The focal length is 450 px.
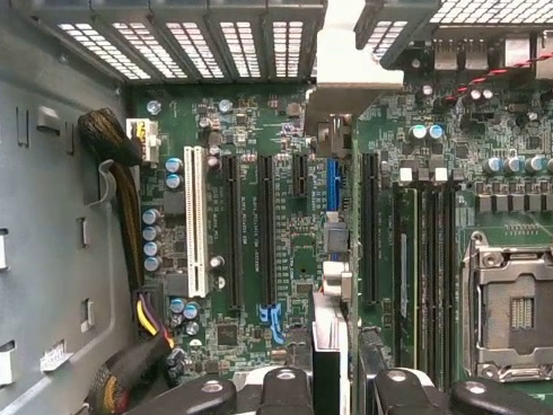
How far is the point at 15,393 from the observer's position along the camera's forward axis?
0.157 meters

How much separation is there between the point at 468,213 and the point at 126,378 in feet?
0.681

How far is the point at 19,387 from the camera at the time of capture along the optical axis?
0.159 m

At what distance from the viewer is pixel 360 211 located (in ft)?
0.871

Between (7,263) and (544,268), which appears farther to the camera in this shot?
(544,268)

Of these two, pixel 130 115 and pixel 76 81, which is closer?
pixel 76 81

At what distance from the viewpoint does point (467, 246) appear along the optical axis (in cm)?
26.3

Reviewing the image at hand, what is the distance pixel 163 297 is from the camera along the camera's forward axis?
26.4 centimetres

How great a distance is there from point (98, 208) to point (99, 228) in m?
0.010

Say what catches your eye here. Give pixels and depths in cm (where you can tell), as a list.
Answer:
- gpu [332, 326]
- CPU socket [523, 315]: 26.3 cm

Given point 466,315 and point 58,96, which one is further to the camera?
point 466,315

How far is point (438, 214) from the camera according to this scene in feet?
0.853

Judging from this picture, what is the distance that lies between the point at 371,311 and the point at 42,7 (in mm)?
220

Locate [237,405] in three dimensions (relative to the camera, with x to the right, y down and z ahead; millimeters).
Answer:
(-9, 45, 101)

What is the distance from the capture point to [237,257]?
0.852 ft

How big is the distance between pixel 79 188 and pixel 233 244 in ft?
0.285

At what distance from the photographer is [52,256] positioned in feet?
0.604

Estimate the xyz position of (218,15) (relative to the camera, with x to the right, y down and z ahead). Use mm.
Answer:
(-21, -70, 165)
